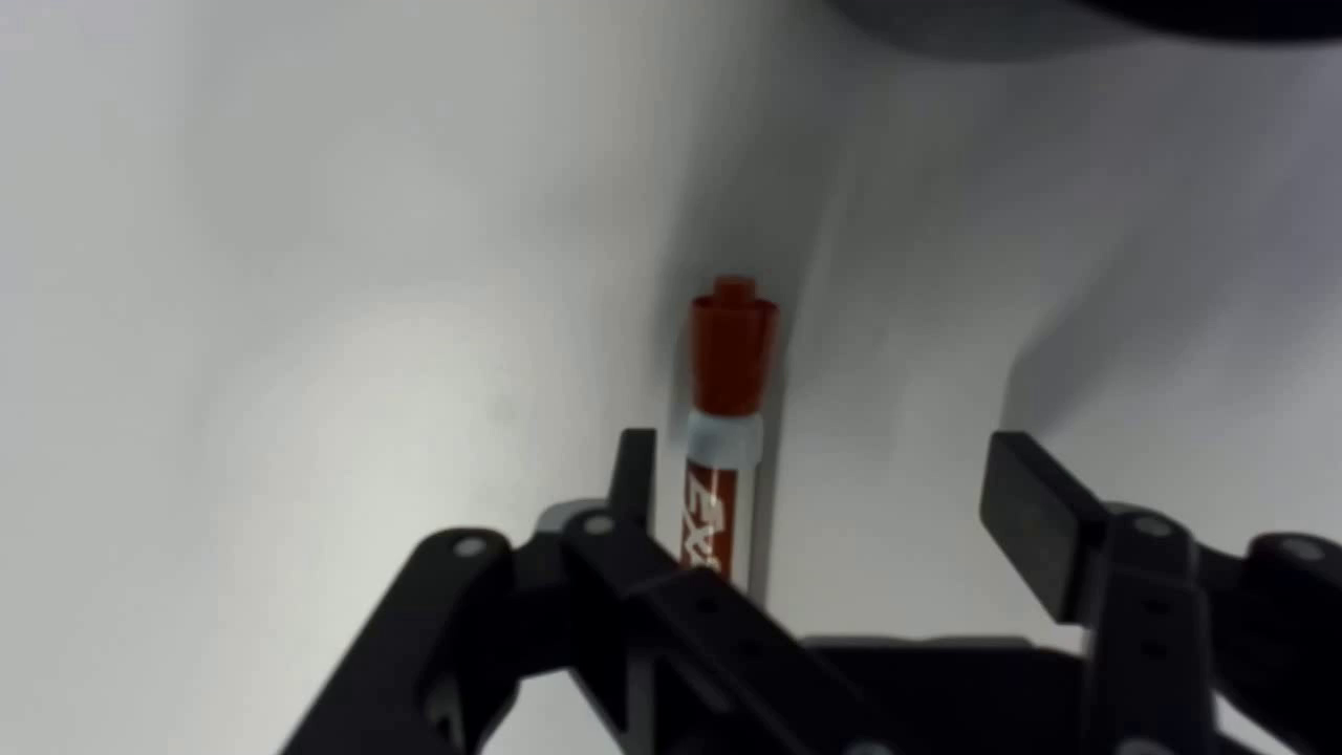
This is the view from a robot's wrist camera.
> With the red label as the reference, is the smooth red cap at pixel column 734, row 318 down or up on screen?
up
> Hey, quick question: would the smooth red cap at pixel column 734, row 318 be too wide for the gripper if the fingers open to 40 millimeters?
no
